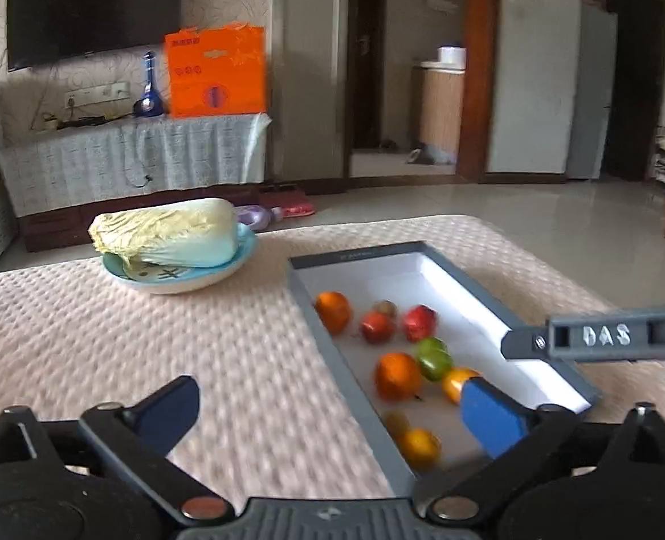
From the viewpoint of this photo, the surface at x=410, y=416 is 330 mm away.
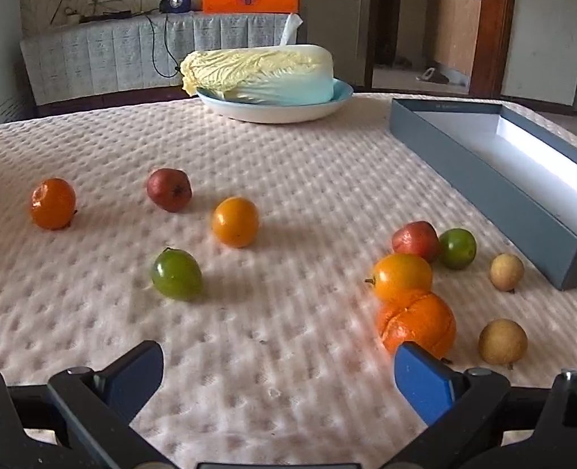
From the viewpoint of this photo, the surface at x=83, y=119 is 517 mm away.
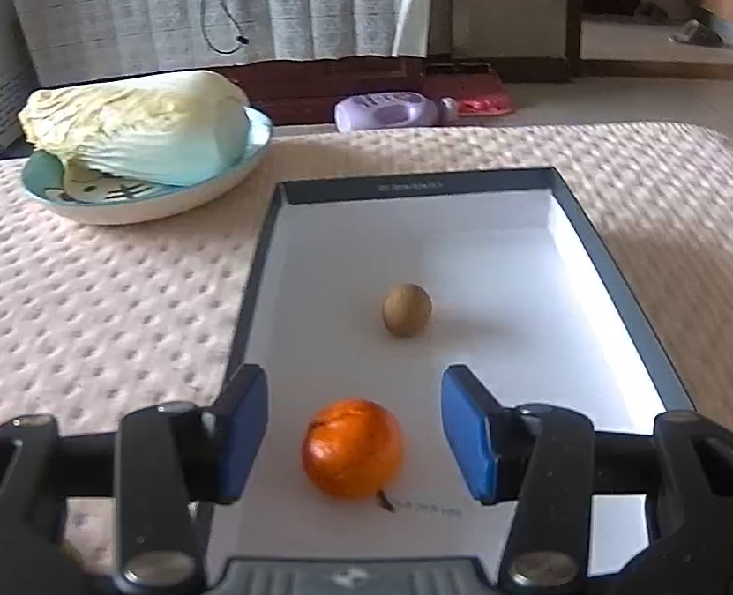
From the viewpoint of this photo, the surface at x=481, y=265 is 374 mm away.
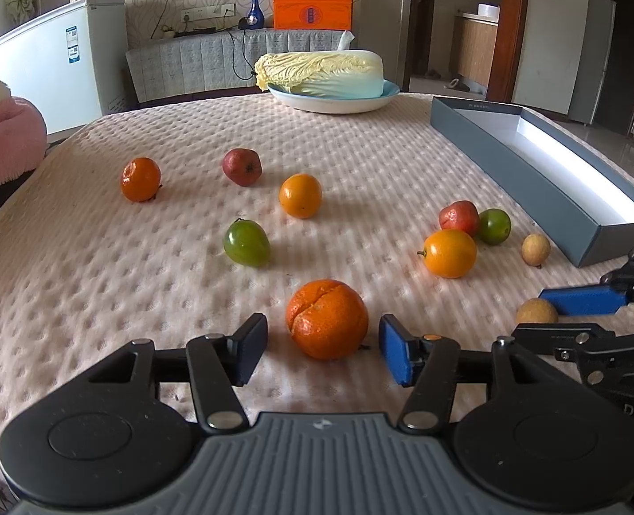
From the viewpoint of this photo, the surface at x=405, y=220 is 248 mm away.
